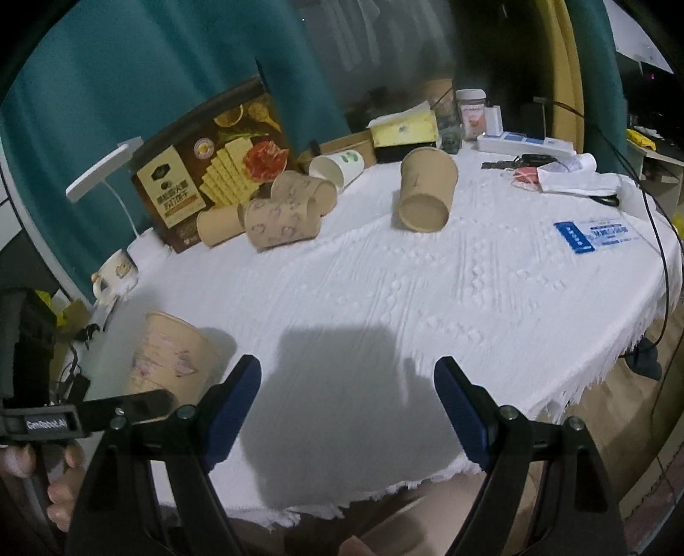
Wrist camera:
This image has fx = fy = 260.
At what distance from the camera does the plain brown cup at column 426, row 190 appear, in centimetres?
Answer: 23.6cm.
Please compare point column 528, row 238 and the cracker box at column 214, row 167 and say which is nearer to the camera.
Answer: Point column 528, row 238.
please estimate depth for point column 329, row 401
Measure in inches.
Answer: 6.8in.
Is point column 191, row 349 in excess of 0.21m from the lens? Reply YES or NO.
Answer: NO.
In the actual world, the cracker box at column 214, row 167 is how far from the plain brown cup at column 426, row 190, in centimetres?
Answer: 39.6cm.
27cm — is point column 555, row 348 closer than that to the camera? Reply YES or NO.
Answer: YES.
